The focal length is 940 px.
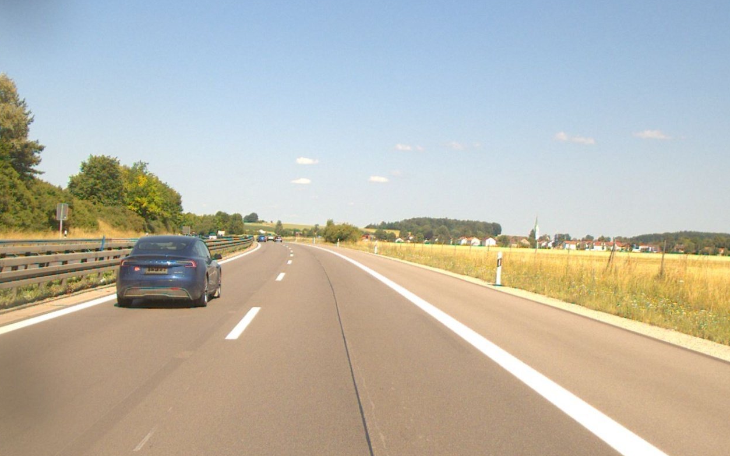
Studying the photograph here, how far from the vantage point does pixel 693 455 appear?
6647mm

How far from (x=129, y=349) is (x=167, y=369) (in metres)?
2.05

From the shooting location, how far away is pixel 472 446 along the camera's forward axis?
6.92 metres

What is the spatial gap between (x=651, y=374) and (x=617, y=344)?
9.64ft

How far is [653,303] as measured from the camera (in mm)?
21912

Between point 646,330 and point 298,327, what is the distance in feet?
19.2

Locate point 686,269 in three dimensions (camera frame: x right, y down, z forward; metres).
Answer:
(7.56, 0.92, 22.22)

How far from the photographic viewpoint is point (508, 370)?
10.8 m

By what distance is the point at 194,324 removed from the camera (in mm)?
15868

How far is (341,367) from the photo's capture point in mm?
10916

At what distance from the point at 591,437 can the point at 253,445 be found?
2589mm

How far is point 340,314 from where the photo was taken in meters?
18.1

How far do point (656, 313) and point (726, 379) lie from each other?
8.44 meters

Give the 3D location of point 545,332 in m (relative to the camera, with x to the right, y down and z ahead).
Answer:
(2.88, 1.59, 15.08)

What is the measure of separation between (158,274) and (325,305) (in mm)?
4589

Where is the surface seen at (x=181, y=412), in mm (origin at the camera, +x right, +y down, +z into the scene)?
(-1574, 1503, 8047)

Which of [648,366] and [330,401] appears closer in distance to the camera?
[330,401]

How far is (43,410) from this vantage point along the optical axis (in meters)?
8.14

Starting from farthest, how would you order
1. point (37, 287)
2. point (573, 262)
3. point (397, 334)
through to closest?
point (573, 262), point (37, 287), point (397, 334)

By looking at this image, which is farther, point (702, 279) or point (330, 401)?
point (702, 279)

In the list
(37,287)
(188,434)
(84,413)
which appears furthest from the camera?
(37,287)

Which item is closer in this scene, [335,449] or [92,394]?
[335,449]

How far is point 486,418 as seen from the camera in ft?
25.9
